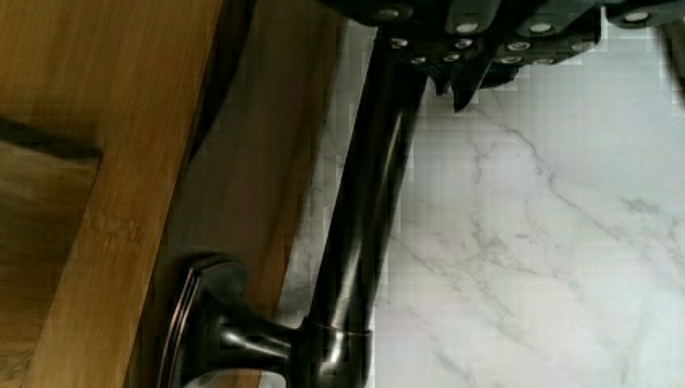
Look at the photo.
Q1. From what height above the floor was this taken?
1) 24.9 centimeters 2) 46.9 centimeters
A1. 1

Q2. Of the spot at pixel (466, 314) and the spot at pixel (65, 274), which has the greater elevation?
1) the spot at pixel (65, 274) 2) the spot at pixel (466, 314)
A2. 1

